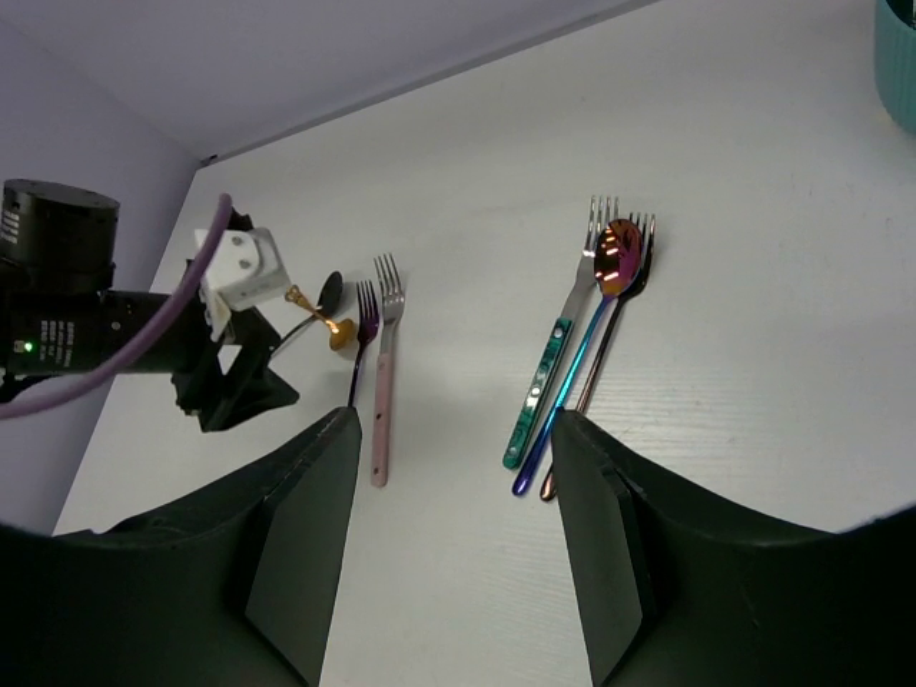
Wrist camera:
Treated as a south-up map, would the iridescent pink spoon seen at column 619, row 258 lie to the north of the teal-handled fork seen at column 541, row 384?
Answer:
No
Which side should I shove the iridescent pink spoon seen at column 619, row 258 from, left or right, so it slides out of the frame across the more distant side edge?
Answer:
Right
